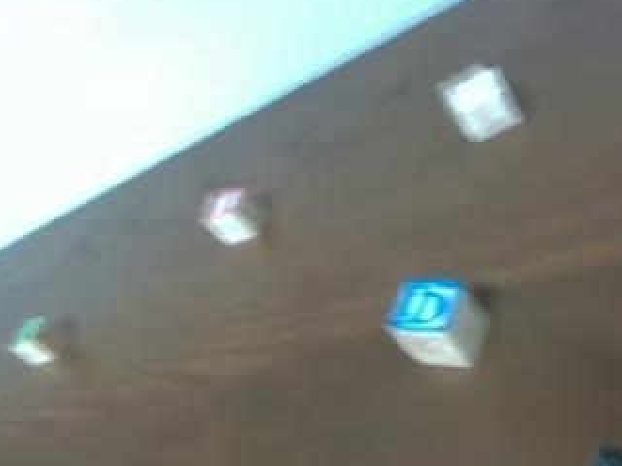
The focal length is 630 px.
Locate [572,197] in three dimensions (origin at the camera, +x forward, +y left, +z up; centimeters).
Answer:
(34.5, -13.8, 1.9)

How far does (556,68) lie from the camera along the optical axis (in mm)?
431

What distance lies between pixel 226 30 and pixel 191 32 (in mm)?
37

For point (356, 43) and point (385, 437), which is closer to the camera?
point (385, 437)

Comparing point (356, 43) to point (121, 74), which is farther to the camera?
point (121, 74)

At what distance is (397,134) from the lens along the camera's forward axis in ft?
1.588

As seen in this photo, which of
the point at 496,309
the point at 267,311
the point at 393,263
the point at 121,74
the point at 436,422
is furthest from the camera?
the point at 121,74

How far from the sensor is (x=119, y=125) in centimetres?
72.6

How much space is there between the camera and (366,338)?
357mm

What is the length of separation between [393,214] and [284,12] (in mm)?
291

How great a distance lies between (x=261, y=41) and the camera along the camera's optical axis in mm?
638

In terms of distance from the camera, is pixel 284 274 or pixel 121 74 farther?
pixel 121 74

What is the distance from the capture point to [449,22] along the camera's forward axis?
0.560 meters

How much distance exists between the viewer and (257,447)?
34.5 centimetres

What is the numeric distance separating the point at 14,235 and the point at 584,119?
2.512 ft

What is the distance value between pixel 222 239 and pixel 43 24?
336 millimetres

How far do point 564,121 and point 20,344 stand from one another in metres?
0.469

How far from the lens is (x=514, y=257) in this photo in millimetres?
338

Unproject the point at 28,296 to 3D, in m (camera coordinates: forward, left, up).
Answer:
(0.691, 0.322, -0.072)

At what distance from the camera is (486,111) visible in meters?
0.409

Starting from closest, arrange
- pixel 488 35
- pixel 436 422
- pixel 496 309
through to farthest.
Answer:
1. pixel 436 422
2. pixel 496 309
3. pixel 488 35

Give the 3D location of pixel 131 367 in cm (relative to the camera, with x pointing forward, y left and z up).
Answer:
(47.1, 13.8, -10.4)

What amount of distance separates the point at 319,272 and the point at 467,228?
0.103 meters
